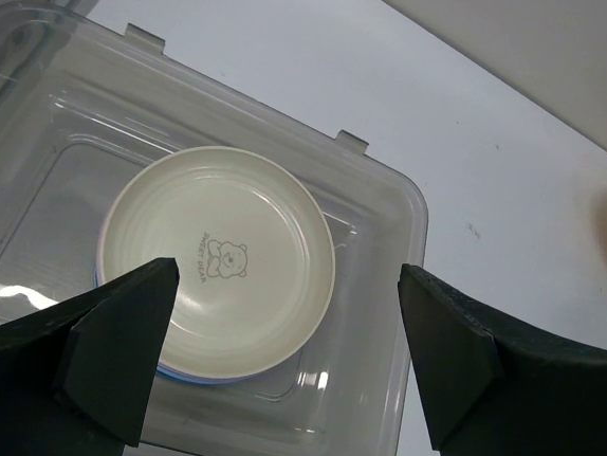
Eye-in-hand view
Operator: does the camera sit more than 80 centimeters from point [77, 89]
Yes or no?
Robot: No.
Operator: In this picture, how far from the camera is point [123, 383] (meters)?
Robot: 0.108 meters.
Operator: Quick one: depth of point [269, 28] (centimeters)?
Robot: 53.5 centimeters.
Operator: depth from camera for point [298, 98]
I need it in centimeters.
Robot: 52.0 centimeters.
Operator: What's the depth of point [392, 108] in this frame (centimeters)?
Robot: 58.4 centimeters.
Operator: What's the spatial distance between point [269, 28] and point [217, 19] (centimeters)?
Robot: 6.9 centimeters.
